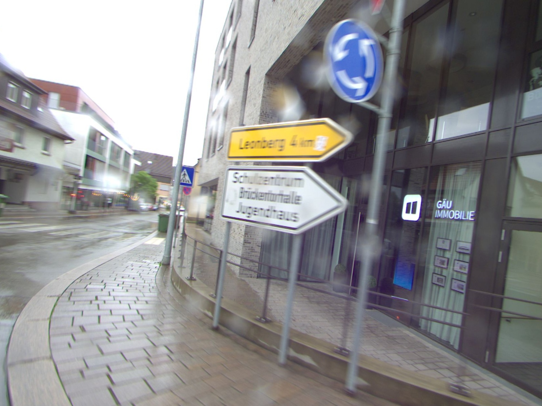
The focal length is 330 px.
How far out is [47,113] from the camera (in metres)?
26.5

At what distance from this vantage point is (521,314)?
19.2 feet

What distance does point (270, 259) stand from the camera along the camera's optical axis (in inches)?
419

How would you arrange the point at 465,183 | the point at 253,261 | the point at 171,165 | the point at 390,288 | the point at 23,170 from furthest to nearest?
1. the point at 23,170
2. the point at 171,165
3. the point at 253,261
4. the point at 390,288
5. the point at 465,183

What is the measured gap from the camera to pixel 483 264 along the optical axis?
588 centimetres

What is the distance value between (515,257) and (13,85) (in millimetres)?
26371

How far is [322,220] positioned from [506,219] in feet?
14.1

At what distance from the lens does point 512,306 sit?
579cm

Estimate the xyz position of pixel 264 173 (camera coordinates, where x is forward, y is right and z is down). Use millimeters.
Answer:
(3706, -71, -319)

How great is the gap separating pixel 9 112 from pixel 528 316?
24452 millimetres

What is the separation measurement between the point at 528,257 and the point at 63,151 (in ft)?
100

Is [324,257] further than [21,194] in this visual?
No

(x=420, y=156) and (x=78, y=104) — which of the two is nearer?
(x=420, y=156)

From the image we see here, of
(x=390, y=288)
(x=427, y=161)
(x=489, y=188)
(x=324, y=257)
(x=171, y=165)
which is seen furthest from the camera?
(x=171, y=165)

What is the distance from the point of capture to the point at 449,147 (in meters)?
7.03

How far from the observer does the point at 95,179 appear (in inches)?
1477

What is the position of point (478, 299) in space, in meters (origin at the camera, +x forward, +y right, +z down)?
(5.85, 3.69, 1.65)

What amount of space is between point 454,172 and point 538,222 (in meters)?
2.30

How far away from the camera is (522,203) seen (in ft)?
19.0

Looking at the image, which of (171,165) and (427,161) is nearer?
(427,161)

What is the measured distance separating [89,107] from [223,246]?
1083 inches

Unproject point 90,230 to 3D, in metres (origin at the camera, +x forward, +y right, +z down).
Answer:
(15.65, -8.38, 1.26)

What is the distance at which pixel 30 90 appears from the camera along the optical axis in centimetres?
2259
